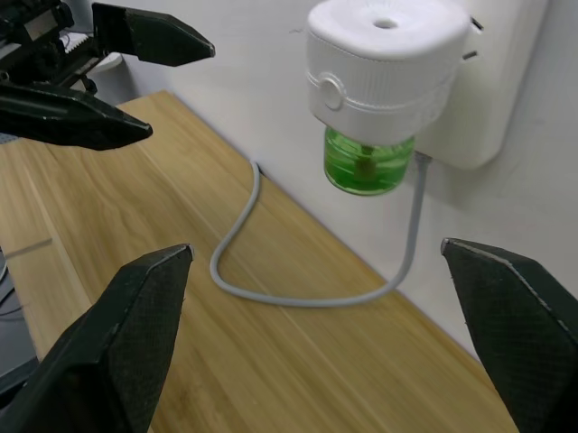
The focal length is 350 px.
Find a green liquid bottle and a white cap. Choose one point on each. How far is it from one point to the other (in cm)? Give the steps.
Green liquid bottle: pixel (359, 169), depth ≈ 17.2 cm
White cap: pixel (384, 58), depth ≈ 11.9 cm
Offset across the image ≈ 3.1 cm
Depth offset = 17.2 − 11.9 = 5.3 cm
Distance = √(offset across the image² + depth offset²) = √(3.1² + 5.3²) = 6.1 cm
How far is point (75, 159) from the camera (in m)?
0.49
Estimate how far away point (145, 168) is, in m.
0.48
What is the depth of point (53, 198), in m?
0.44
